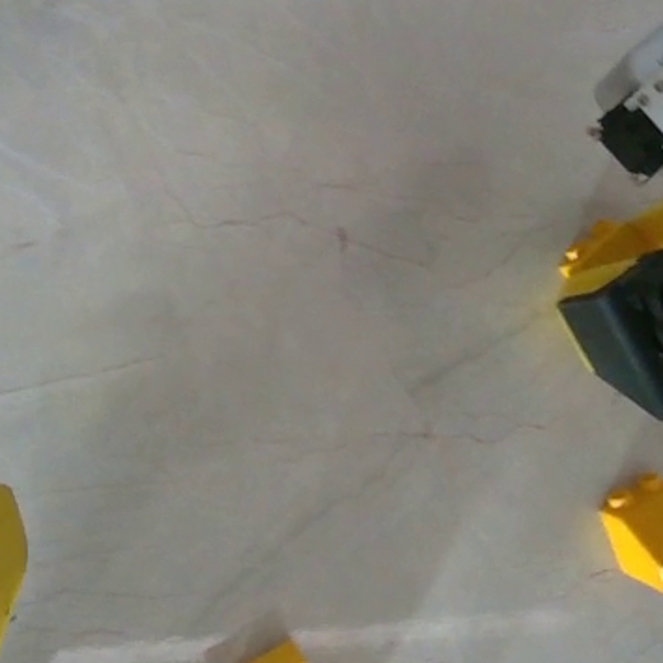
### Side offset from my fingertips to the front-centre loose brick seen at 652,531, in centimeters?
right: 11.5 centimeters

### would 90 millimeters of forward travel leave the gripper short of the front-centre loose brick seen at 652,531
yes

